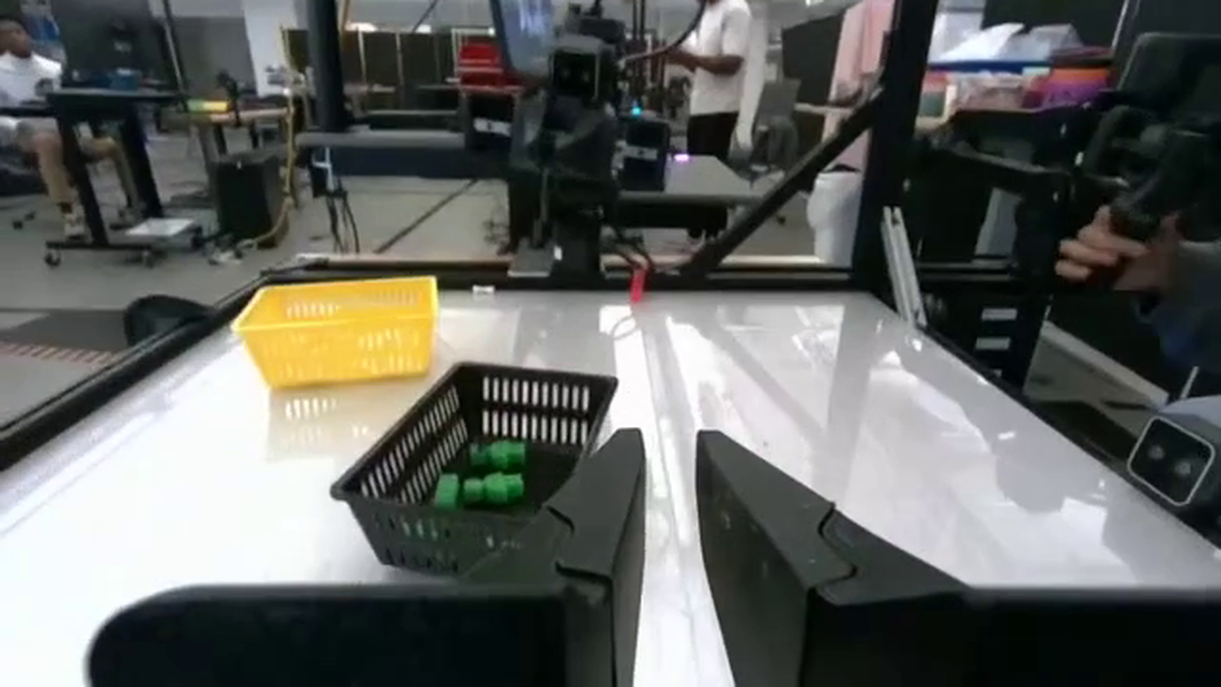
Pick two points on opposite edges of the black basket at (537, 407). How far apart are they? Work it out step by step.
Physical size ≈ 16.0 cm
Opposite edges: (378, 555), (565, 372)
Size in pixels = √((565 - 378)² + (555 - 372)²) = 262 px
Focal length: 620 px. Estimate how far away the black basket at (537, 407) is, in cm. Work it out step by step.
Depth = focal length · physical size / size in pixels = 620 · 16.0 / 262 = 37.9 cm
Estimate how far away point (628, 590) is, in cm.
6.5
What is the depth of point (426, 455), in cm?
36.6
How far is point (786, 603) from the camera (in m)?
0.07
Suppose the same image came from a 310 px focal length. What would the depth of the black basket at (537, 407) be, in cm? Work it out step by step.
Depth = focal length · physical size / size in pixels = 310 · 16.0 / 262 = 18.9 cm
